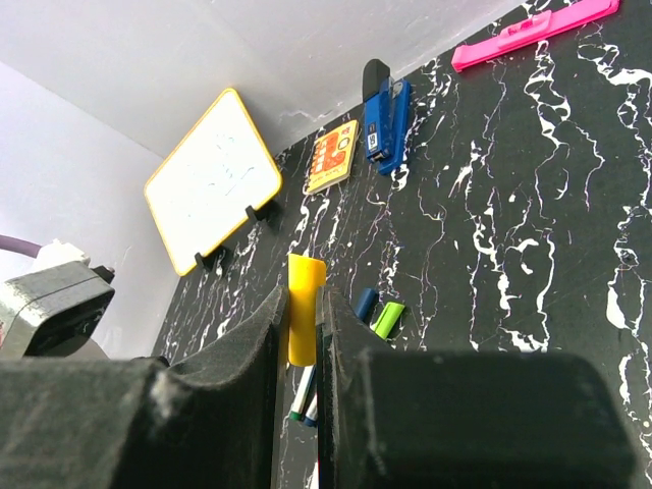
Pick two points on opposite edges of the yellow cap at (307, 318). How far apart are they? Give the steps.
Physical size ≈ 3.9 cm
Endpoints: (307, 257), (307, 365)
Size in the image = 365 - 257 = 108 px
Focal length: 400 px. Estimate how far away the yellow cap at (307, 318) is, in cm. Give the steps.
Distance from the camera = focal length * physical size / size in the image = 400 * 3.9 / 108 = 14.4 cm
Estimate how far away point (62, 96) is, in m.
0.774
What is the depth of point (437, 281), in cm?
34.8
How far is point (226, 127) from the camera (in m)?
0.673
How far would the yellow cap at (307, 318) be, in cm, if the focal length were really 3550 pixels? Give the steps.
Distance from the camera = focal length * physical size / size in the image = 3550 * 3.9 / 108 = 128.2 cm
